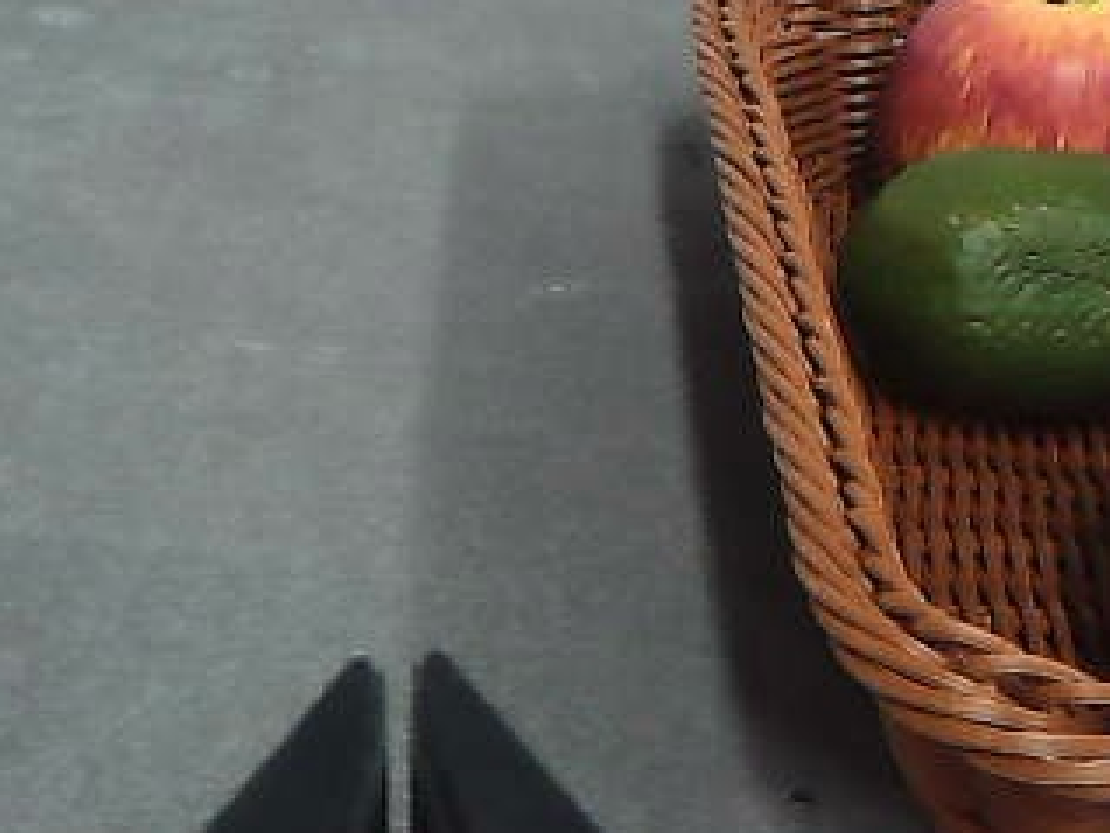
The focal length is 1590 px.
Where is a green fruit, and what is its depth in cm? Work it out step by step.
Pixel: (1017, 285)
Edges: (1039, 152), (1039, 414)
Size in pixels = 414 - 152 = 262 px
Real size ≈ 5.5 cm
Distance from the camera = focal length · real size / size in pixels = 1590 · 5.5 / 262 = 33.4 cm
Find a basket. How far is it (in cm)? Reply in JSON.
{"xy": [954, 565], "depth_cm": 30.7}
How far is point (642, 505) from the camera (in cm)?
33.1
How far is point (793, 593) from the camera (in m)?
0.310
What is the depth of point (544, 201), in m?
0.443
